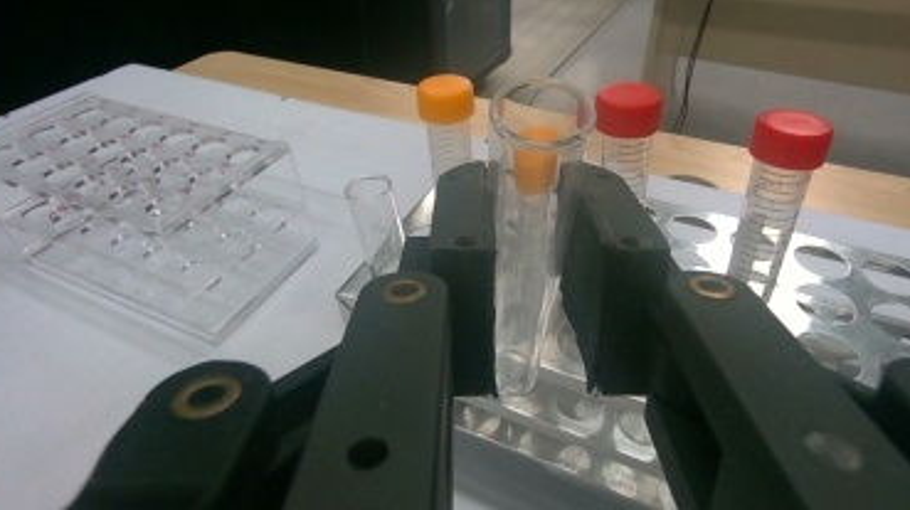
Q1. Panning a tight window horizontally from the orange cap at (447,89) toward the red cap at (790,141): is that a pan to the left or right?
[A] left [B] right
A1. B

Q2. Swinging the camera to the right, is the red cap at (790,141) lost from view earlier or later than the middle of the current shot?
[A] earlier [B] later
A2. B

